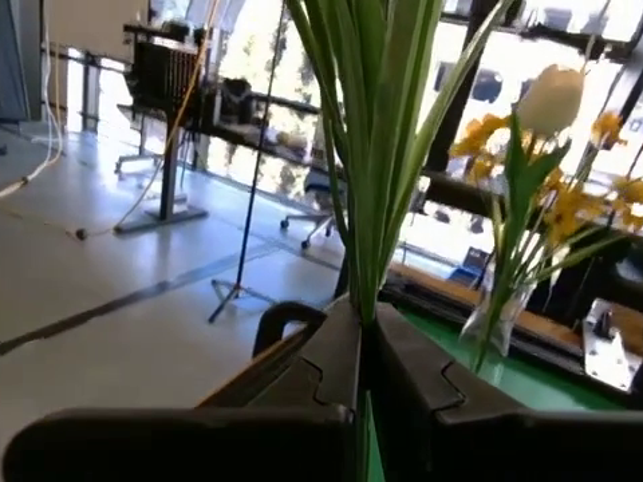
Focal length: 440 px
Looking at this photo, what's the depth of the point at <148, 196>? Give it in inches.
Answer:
124.3 in
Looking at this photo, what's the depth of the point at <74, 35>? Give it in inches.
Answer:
138.6 in
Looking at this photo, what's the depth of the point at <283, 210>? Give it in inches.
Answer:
138.8 in
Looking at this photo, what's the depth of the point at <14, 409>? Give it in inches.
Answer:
51.8 in
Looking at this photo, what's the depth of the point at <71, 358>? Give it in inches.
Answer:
61.4 in
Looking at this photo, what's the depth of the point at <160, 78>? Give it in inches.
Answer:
83.1 in
